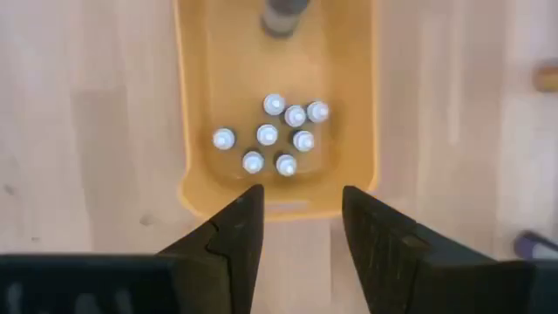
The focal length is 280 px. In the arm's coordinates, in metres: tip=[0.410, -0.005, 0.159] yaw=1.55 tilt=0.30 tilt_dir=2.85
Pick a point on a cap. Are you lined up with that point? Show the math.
Cap: at (253, 160)
Where the gripper would land: (277, 165)
Gap right in the image ≈ -0.021 m
Gap up in the image ≈ 0.005 m
Image right, in the arm's axes = (cos(yaw), sin(yaw)) = (cos(1.55), sin(1.55)) = (0.021, 1.000)
Image up, in the arm's axes = (-sin(yaw), cos(yaw)) = (-1.000, 0.021)
Move = gap right × image right + gap up × image up = -0.021 × (0.021, 1.000) + 0.005 × (-1.000, 0.021) = (-0.005, -0.021) m
Target = tip + move = (0.410, -0.005) + (-0.005, -0.021) = (0.405, -0.026) m
Length of the move = √((-0.005)² + (-0.021)²) = 0.022 m
Lined up (within 0.02 m)? 0.022 ≥ 0.02, so no
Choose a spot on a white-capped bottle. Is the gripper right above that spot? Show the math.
White-capped bottle: at (223, 135)
Where the gripper would land: (277, 165)
Gap right in the image ≈ -0.047 m
Gap up in the image ≈ 0.026 m
Image right, in the arm's axes = (cos(yaw), sin(yaw)) = (cos(1.55), sin(1.55)) = (0.021, 1.000)
Image up, in the arm's axes = (-sin(yaw), cos(yaw)) = (-1.000, 0.021)
Move = gap right × image right + gap up × image up = -0.047 × (0.021, 1.000) + 0.026 × (-1.000, 0.021) = (-0.027, -0.046) m
Target = tip + move = (0.410, -0.005) + (-0.027, -0.046) = (0.383, -0.051) m
Length of the move = √((-0.027)² + (-0.046)²) = 0.053 m
Lined up (within 0.02 m)? 0.053 ≥ 0.02, so no
